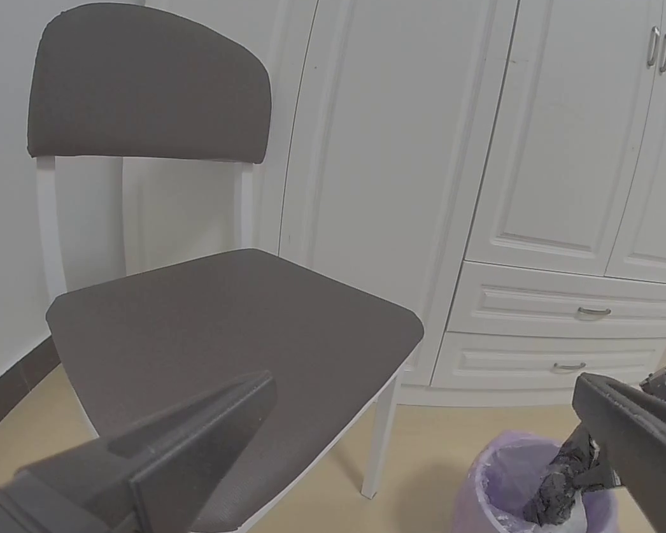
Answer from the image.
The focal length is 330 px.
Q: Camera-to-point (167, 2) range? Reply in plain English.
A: Point (167, 2) sits 22.0 inches from the camera.
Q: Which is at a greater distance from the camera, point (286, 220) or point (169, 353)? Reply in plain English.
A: Measured from the camera, the farther of point (286, 220) and point (169, 353) is point (286, 220).
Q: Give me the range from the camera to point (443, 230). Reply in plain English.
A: In this image, the depth of point (443, 230) is roughly 26.2 inches.
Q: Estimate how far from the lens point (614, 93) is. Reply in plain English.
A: Point (614, 93) has a depth from the camera of 19.3 inches.
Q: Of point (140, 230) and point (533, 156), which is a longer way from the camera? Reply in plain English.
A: Between point (533, 156) and point (140, 230), the one that lies farther from the camera is point (140, 230).
